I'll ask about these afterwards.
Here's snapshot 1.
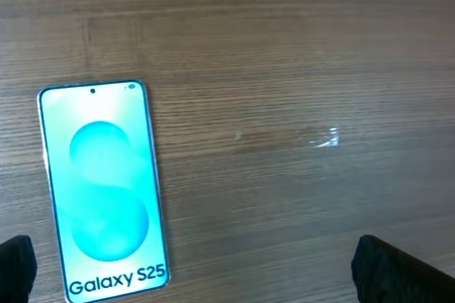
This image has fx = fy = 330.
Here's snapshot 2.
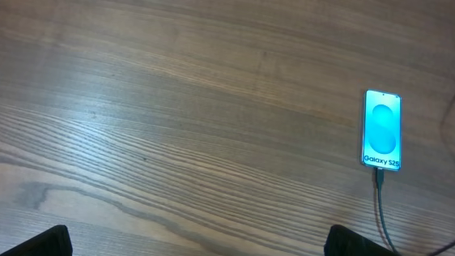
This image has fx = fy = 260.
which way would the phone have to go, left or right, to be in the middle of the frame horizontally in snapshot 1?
right

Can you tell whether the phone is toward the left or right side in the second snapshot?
right

